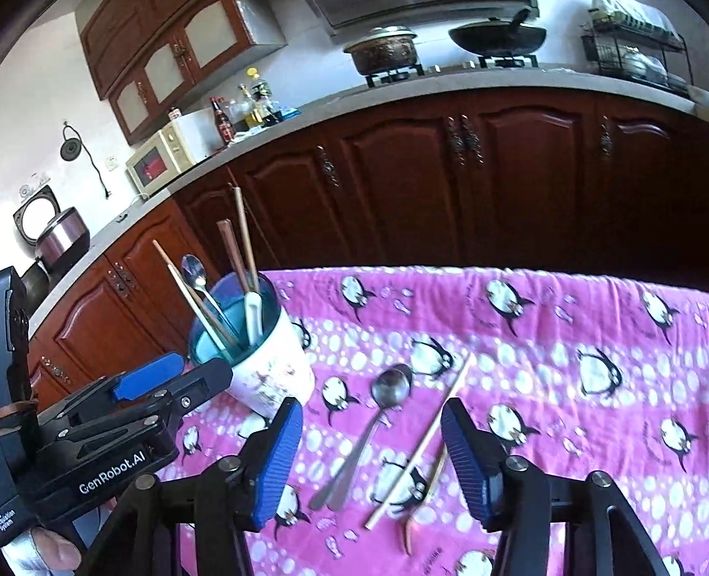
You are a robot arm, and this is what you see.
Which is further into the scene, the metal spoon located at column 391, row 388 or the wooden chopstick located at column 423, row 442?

metal spoon

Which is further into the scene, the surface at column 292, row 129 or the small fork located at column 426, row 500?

surface at column 292, row 129

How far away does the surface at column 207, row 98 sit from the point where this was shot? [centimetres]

133.8

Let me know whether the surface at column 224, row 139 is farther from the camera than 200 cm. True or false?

false

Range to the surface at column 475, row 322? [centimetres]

31.2

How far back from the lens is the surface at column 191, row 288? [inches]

12.4

